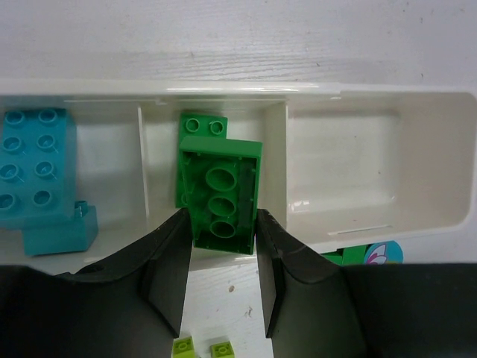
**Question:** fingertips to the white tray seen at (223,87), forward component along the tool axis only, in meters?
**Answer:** 0.048

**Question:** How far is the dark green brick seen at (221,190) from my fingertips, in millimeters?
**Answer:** 29

